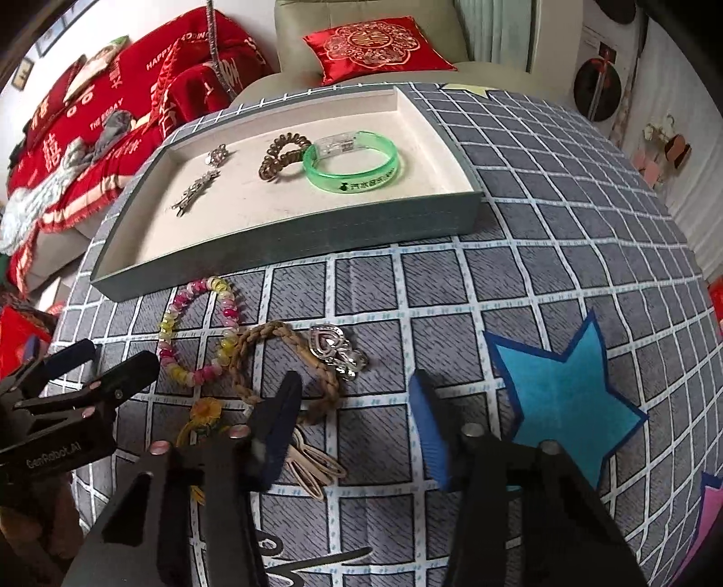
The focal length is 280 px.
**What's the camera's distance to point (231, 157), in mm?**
244 mm.

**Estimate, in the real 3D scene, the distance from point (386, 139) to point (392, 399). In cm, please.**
19.4 cm.

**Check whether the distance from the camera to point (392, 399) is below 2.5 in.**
No.

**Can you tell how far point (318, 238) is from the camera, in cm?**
15.4 cm.

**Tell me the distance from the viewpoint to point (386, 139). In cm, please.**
19.6 cm.

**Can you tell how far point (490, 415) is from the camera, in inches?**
4.5 in.

